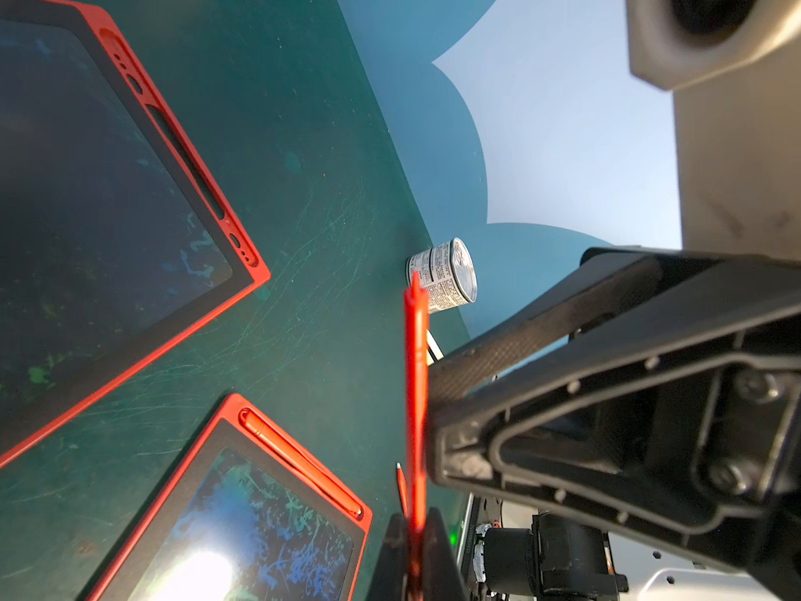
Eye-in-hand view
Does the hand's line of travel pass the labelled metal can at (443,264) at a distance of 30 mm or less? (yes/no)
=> no
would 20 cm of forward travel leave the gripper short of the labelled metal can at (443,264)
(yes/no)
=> yes
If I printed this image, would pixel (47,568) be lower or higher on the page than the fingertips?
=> lower
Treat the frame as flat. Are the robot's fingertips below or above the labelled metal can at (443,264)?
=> below
